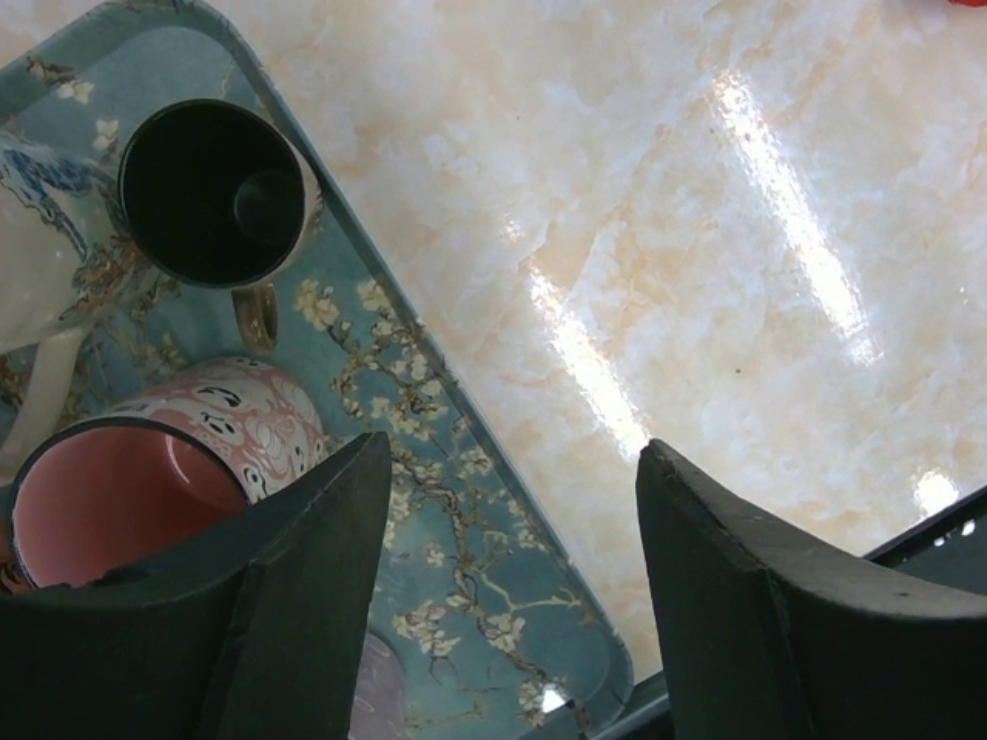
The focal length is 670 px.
### After a horizontal flip of this photo, the glossy mauve ceramic mug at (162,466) would be on which side of the gripper: right or left?
Right

### If someone crossed the glossy mauve ceramic mug over to the gripper's opposite side, would it move right or left as seen by the camera?
Right

